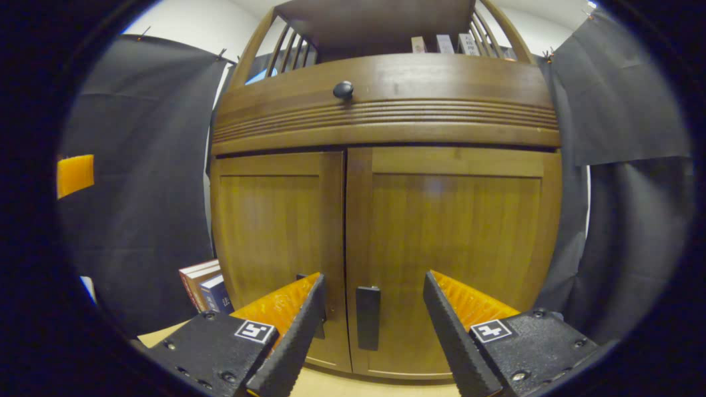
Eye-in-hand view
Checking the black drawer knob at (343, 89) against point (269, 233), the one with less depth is the black drawer knob at (343, 89).
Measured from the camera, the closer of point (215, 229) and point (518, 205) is point (518, 205).
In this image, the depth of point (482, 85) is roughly 0.20 m.
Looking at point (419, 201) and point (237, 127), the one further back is point (237, 127).
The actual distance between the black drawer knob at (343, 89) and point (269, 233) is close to 0.25 m.
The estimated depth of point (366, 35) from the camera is 0.55 m.
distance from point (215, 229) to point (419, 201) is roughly 0.37 m
